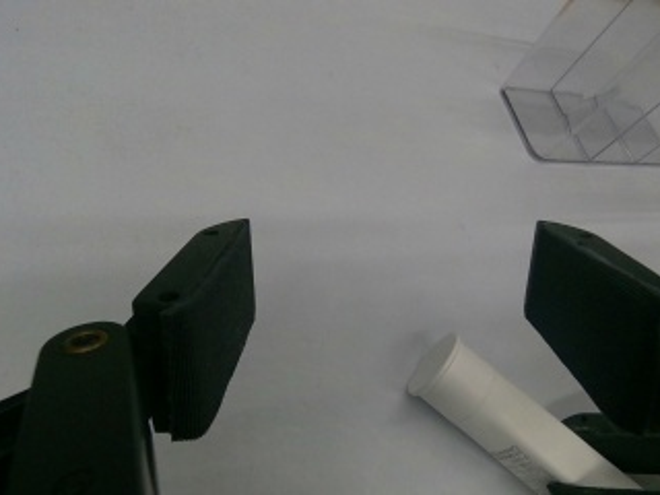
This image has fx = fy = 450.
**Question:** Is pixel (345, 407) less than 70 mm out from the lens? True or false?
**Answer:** False

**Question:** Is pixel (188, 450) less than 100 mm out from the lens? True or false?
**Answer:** False

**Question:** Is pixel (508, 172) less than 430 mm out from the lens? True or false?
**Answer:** True

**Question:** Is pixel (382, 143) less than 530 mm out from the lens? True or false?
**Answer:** True

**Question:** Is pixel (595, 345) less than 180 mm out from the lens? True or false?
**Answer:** True

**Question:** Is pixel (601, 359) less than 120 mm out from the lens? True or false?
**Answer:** True

